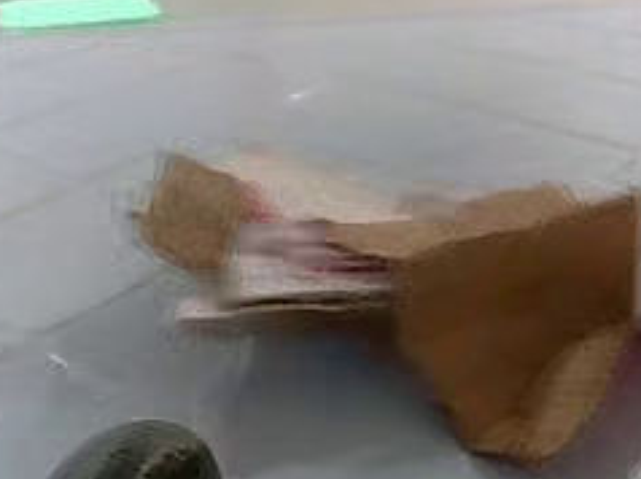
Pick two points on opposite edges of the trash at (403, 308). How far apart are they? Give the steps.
Real span ≈ 14.0 cm
Edges: (209, 286), (631, 334)
Apparent span = sqrt((631 - 209)^2 + (334 - 286)^2) = 425 px
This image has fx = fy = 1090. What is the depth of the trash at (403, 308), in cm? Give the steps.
Depth = focal length * real span / apparent span = 1090 * 14.0 / 425 = 35.9 cm
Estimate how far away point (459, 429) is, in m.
0.33
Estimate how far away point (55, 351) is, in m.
0.38
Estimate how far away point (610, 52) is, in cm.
83.1
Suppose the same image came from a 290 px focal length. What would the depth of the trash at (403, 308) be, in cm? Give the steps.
Depth = focal length * real span / apparent span = 290 * 14.0 / 425 = 9.6 cm
